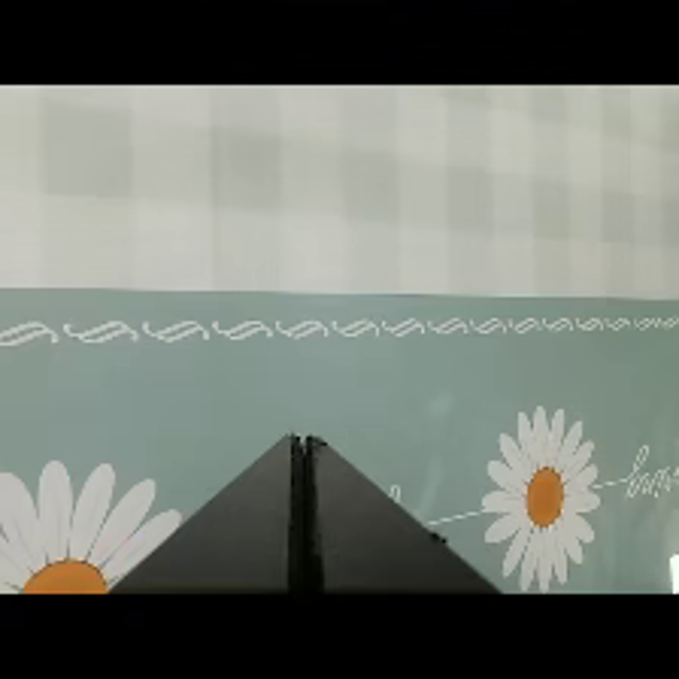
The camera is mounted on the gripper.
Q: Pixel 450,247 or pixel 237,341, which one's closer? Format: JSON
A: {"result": "pixel 237,341"}
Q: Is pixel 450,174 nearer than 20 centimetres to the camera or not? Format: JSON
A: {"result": false}
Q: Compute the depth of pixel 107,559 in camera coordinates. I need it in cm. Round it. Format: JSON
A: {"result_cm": 31}
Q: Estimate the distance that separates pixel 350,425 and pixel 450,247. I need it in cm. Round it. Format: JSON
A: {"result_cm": 13}
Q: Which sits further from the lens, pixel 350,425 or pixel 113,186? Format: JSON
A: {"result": "pixel 350,425"}
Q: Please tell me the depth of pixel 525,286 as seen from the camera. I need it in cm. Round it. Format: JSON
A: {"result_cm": 47}
